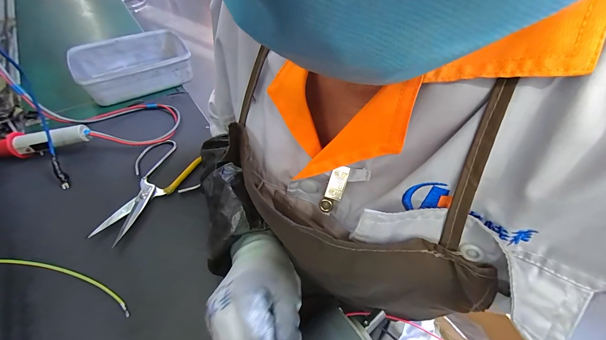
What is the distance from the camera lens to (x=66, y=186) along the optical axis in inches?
16.16

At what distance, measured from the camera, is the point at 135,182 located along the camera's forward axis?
20.54 inches

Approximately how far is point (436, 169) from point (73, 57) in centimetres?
69.7

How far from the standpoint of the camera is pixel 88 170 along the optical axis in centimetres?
43.5

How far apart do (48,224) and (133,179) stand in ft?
0.466

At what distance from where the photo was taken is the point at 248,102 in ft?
0.729

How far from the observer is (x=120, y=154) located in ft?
1.584

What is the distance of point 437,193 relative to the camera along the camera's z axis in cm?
14.5

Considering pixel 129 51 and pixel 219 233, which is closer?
pixel 219 233

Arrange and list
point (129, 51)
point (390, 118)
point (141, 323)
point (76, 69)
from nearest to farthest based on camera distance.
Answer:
point (390, 118), point (141, 323), point (76, 69), point (129, 51)

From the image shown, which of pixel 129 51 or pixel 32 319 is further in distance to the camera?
pixel 129 51

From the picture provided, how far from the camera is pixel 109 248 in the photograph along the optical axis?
353 mm

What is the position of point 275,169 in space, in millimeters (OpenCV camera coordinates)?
(-23, 0, 215)

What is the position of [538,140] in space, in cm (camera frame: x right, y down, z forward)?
(10.8, -1.3, 11.7)

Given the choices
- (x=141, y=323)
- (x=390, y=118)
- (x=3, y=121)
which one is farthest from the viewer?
(x=3, y=121)

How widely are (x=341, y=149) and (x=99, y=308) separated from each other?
0.356m

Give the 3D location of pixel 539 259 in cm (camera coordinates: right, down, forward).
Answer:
(13.2, 5.0, 14.2)

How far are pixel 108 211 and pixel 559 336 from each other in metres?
0.620

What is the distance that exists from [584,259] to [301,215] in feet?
0.545

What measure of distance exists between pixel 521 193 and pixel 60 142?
574 millimetres

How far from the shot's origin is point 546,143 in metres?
0.114

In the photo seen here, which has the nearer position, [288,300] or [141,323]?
[288,300]

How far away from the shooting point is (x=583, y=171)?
0.350 feet
